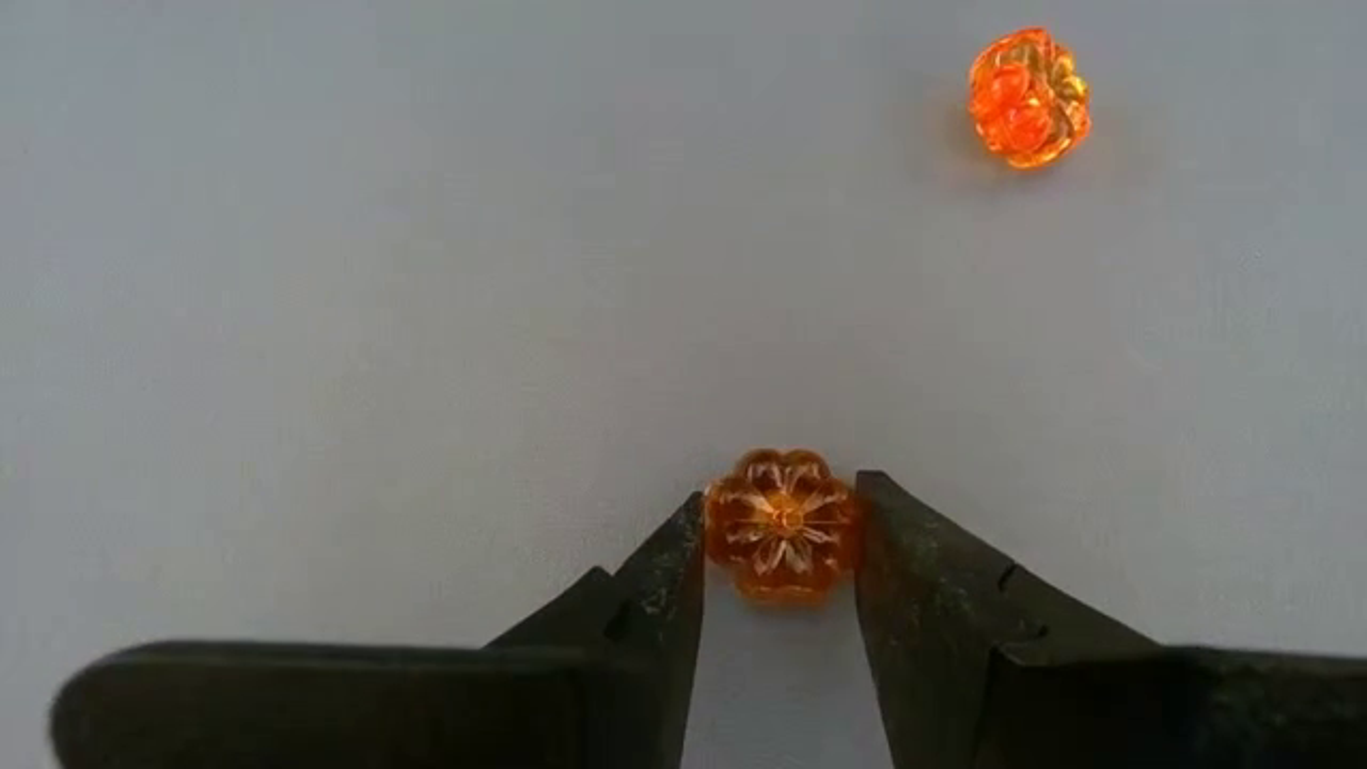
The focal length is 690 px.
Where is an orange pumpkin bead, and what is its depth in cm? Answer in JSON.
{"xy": [780, 524], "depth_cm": 9.8}
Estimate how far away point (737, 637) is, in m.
0.104
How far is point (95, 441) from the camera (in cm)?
11.3
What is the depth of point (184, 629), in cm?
10.5
